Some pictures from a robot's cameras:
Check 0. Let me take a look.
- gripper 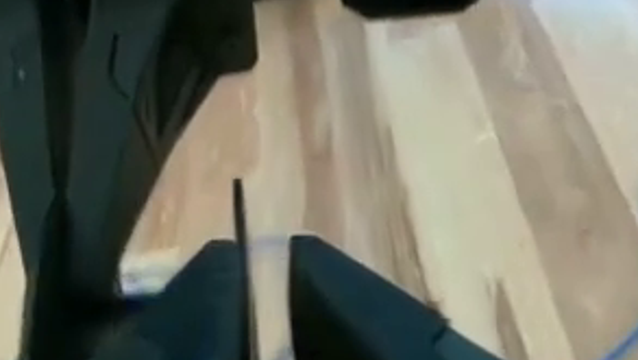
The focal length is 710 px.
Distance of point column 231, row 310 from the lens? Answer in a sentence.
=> Relative to the camera, point column 231, row 310 sits at a depth of 0.080 metres.
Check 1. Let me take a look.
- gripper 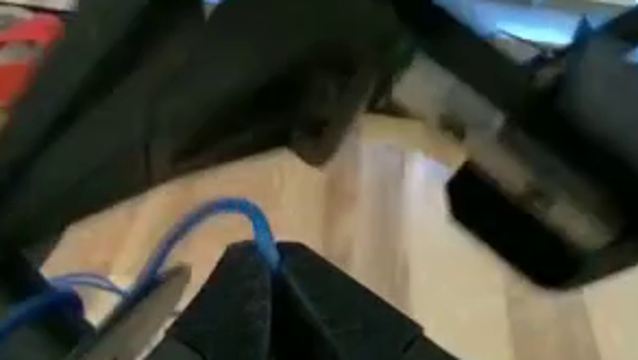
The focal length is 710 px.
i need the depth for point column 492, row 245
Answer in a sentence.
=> The image puts point column 492, row 245 at a depth of 0.165 metres.
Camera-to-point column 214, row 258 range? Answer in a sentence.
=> In camera coordinates, point column 214, row 258 has a depth of 0.414 metres.
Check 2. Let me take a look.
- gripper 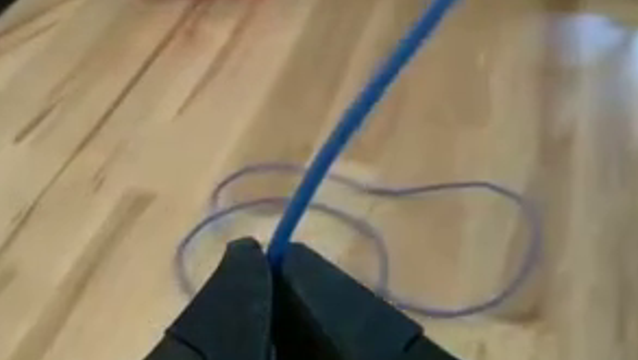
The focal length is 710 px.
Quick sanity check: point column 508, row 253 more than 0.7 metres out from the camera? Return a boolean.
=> False
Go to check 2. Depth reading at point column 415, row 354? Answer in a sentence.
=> Looking through the camera, point column 415, row 354 is about 0.072 metres away.
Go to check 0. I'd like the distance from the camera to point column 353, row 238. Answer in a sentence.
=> Relative to the camera, point column 353, row 238 sits at a depth of 0.376 metres.
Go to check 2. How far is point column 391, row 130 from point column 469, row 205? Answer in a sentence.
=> distance from point column 391, row 130 to point column 469, row 205 is roughly 0.068 metres
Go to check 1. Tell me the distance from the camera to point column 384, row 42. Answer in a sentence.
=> Point column 384, row 42 appears at a camera distance of 0.122 metres.
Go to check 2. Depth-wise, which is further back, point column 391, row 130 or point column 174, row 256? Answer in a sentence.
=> Of point column 391, row 130 and point column 174, row 256, the one with the larger depth is point column 391, row 130.
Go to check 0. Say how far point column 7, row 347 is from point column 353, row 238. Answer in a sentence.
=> Between point column 7, row 347 and point column 353, row 238, the distance is 0.203 metres.
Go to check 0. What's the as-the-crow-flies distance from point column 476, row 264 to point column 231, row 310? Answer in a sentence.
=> From point column 476, row 264 to point column 231, row 310 it is 0.282 metres.
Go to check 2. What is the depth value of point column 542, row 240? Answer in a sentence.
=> The z-distance from the camera to point column 542, row 240 is 0.359 metres.
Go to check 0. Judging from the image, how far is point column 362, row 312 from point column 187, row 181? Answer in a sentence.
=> Point column 187, row 181 lies at a distance from point column 362, row 312 of about 0.362 metres.
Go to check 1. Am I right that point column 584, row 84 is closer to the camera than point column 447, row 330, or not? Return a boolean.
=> True
